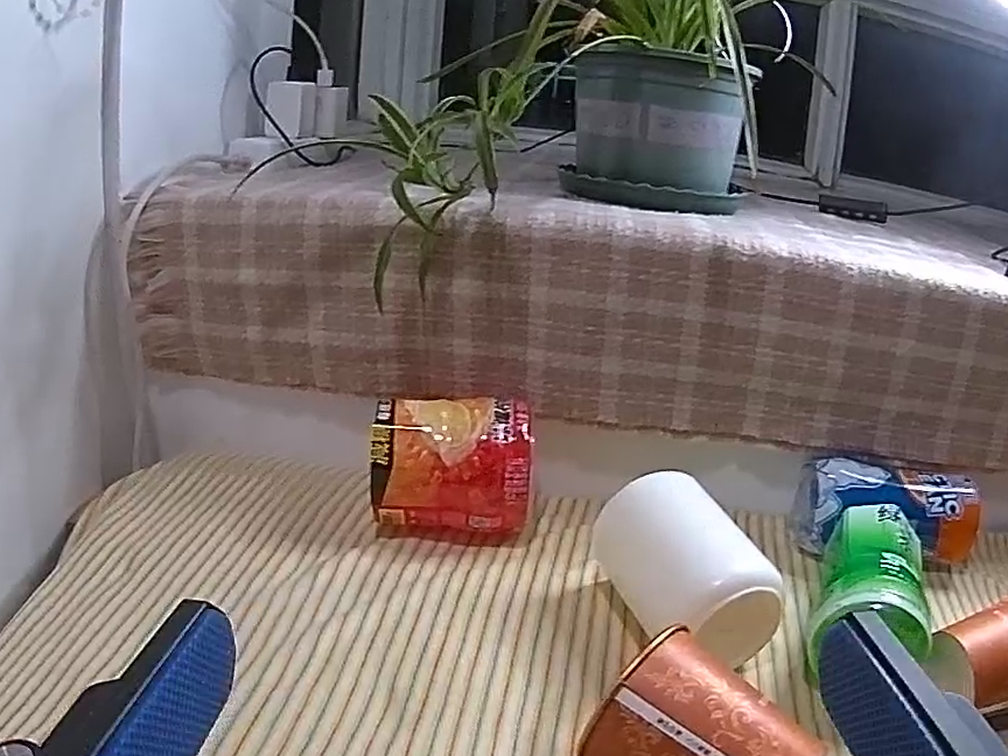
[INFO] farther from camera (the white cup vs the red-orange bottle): red-orange bottle
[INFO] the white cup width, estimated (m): 0.070
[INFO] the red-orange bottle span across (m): 0.091
